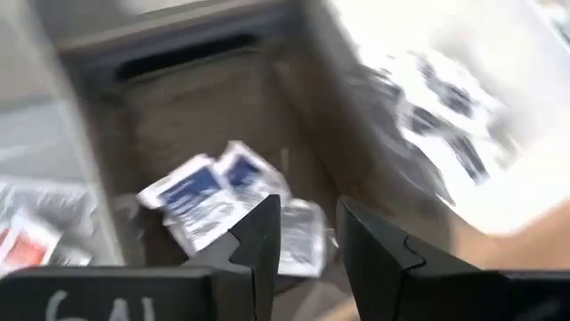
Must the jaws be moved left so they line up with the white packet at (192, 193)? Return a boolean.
true
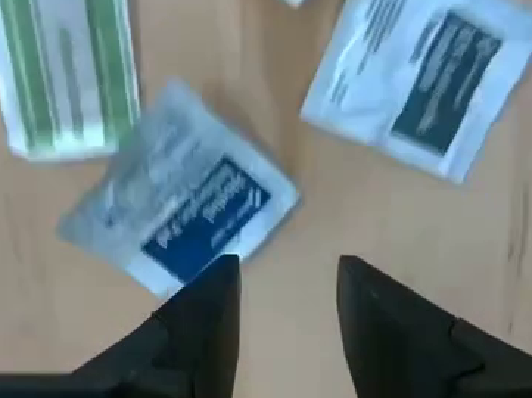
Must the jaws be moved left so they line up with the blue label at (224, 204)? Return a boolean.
true
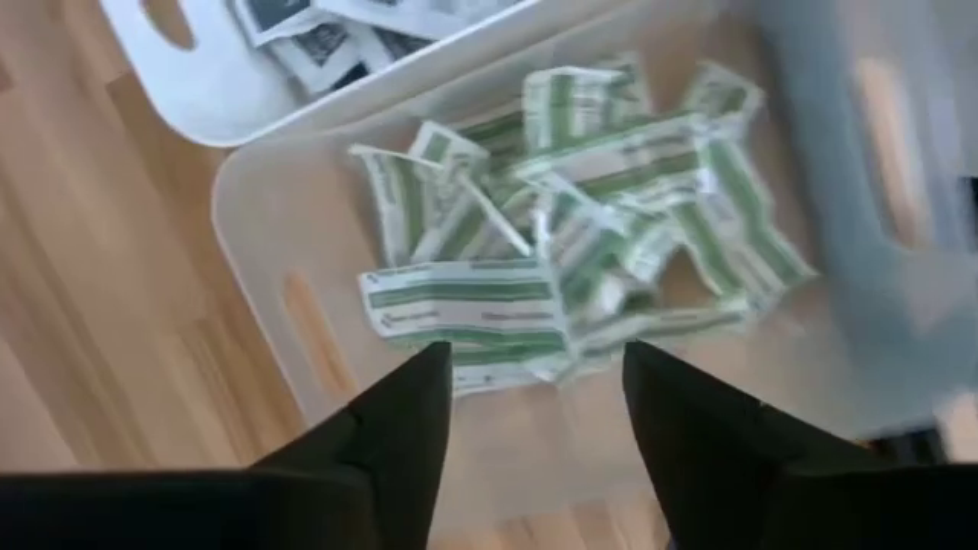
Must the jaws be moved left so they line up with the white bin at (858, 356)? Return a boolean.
false
